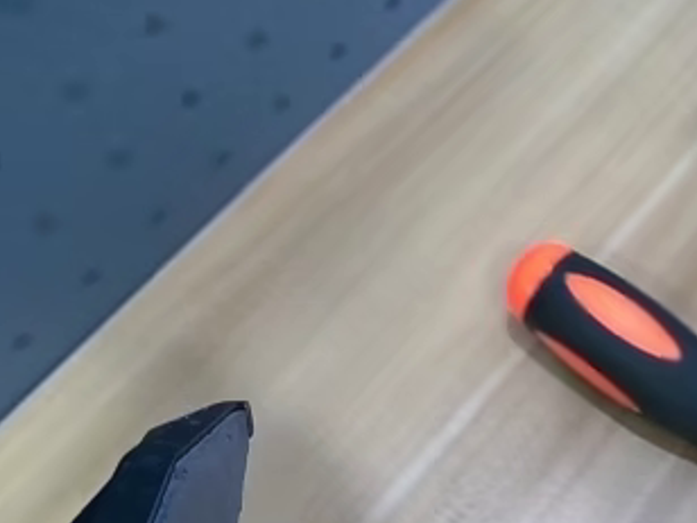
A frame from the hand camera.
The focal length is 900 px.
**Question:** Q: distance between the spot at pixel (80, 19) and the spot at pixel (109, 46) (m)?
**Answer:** The distance is about 0.010 meters.

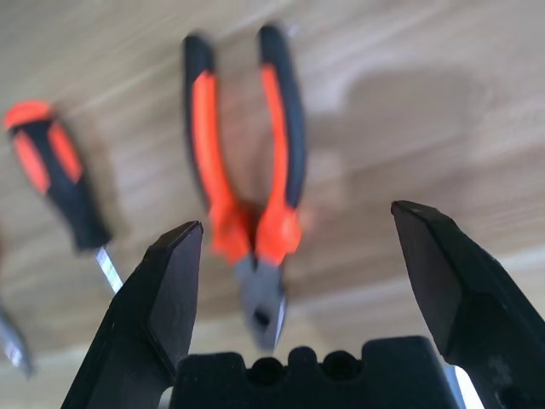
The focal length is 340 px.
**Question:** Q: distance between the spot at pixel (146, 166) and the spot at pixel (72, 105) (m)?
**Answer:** The distance is about 0.059 meters.

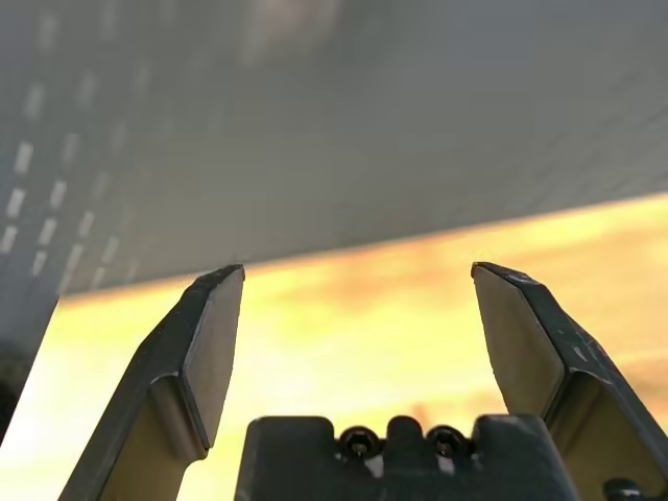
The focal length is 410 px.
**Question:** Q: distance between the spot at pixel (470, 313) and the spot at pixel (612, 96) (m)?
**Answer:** The distance is about 0.130 meters.

